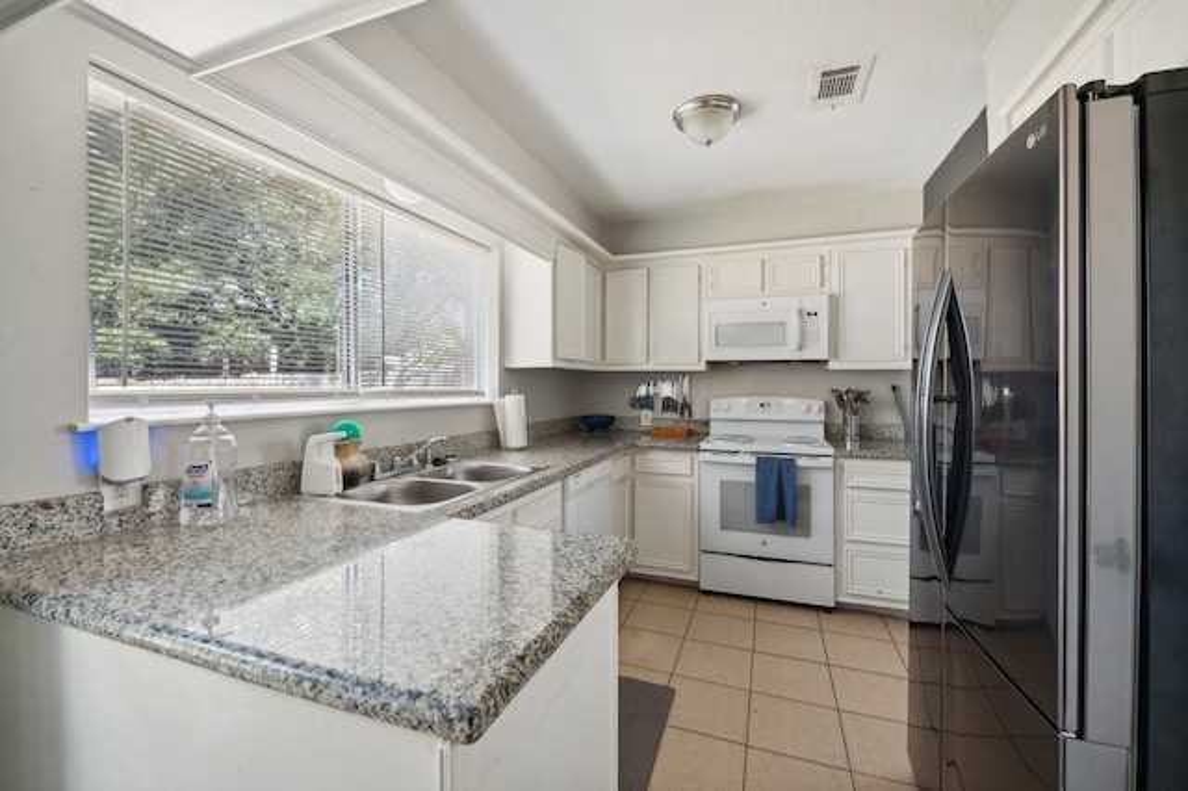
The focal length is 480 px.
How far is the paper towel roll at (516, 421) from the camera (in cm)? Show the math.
Opposite edges: (513, 394), (517, 449)
Actual span ≈ 30.9 cm
Apparent span = √((517 − 513)² + (449 − 394)²) = 55 px
Depth = focal length × actual span ÷ apparent span = 480 × 30.9 ÷ 55 = 269.7 cm
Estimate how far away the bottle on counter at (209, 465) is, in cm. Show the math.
Opposite edges: (209, 404), (208, 525)
Actual span ≈ 31.1 cm
Apparent span = √((209 − 208)² + (525 − 404)²) = 121 px
Depth = focal length × actual span ÷ apparent span = 480 × 31.1 ÷ 121 = 123.4 cm
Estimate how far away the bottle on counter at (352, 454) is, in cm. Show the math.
Opposite edges: (344, 419), (356, 487)
Actual span ≈ 24.7 cm
Apparent span = √((356 − 344)² + (487 − 419)²) = 69 px
Depth = focal length × actual span ÷ apparent span = 480 × 24.7 ÷ 69 = 171.8 cm
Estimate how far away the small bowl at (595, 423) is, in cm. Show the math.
Opposite edges: (579, 421), (615, 418)
Actual span ≈ 26.9 cm
Apparent span = √((615 − 579)² + (421 − 418)²) = 36 px
Depth = focal length × actual span ÷ apparent span = 480 × 26.9 ÷ 36 = 358.7 cm
